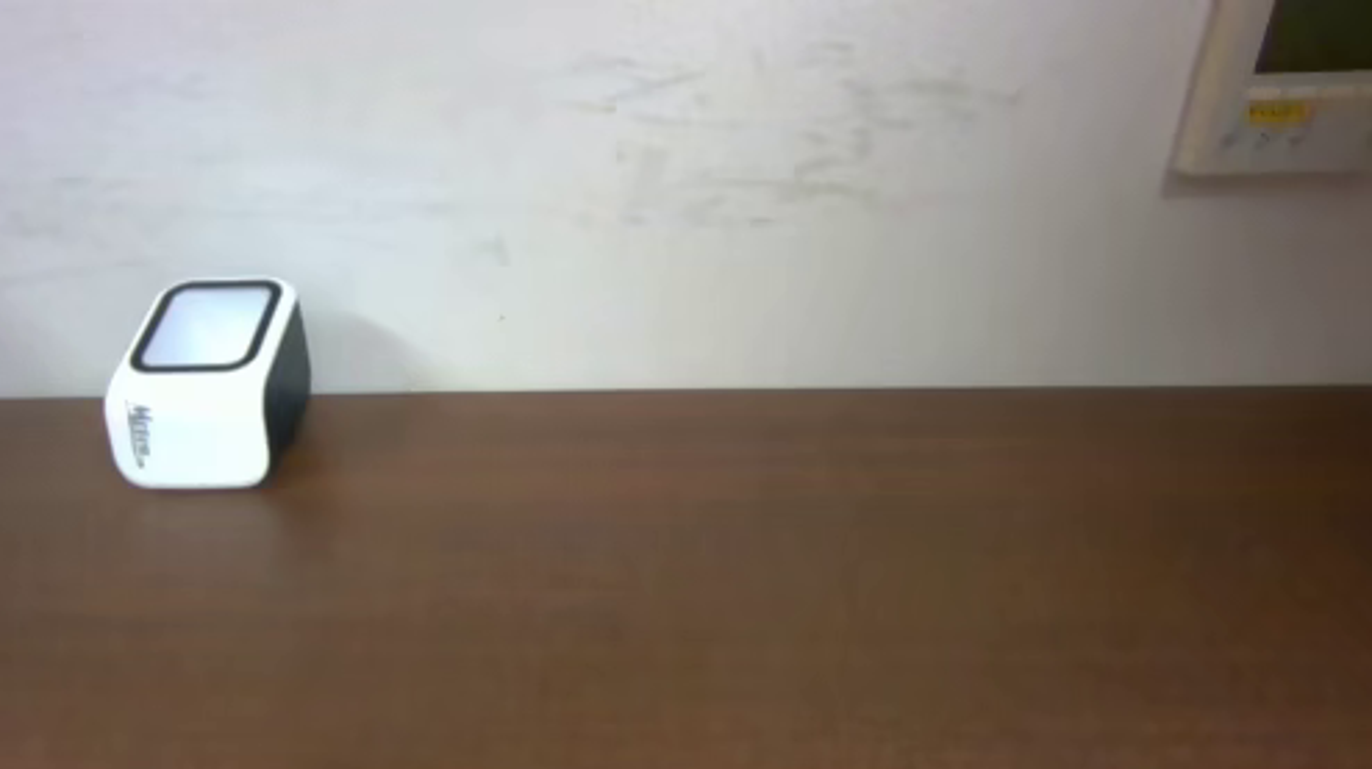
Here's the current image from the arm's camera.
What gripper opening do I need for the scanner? Approx. 116 millimetres
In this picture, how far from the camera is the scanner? Approx. 496 millimetres
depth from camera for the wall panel Approx. 518 millimetres
